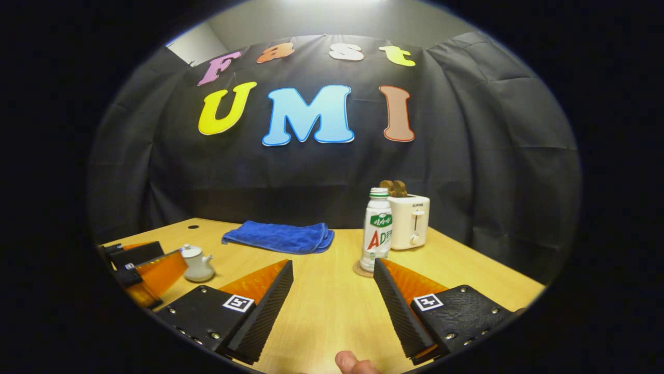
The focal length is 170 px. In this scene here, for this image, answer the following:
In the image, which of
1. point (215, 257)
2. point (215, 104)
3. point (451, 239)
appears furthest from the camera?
point (215, 104)

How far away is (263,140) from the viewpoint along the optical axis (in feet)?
1.881

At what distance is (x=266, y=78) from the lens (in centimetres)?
56.2

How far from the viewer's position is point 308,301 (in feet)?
0.727

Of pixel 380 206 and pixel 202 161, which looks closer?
pixel 380 206

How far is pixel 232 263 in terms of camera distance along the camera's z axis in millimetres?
314

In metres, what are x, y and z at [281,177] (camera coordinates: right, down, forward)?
(-0.189, -0.055, 0.598)

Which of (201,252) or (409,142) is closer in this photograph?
(201,252)

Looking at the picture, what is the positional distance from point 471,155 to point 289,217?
2.892ft

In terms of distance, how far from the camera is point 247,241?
1.411ft

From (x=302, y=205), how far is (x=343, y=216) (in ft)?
0.541

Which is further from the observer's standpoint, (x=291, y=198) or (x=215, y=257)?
(x=291, y=198)

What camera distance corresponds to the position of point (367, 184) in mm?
624

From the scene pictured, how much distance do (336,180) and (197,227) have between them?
2.051 feet

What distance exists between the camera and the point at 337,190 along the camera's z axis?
61.8 centimetres

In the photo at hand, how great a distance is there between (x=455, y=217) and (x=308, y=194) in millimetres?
658

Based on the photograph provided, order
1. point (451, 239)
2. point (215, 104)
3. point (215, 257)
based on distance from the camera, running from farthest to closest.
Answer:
point (215, 104)
point (451, 239)
point (215, 257)

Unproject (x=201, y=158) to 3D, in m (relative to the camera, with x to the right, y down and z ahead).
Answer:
(-0.595, -0.166, 0.567)

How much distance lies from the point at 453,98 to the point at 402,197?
0.710 metres

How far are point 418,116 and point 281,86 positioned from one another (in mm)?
628

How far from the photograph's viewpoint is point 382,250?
0.306 meters

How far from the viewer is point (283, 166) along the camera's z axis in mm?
593

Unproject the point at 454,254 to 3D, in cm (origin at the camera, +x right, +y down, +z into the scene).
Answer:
(33.9, 20.0, 33.9)
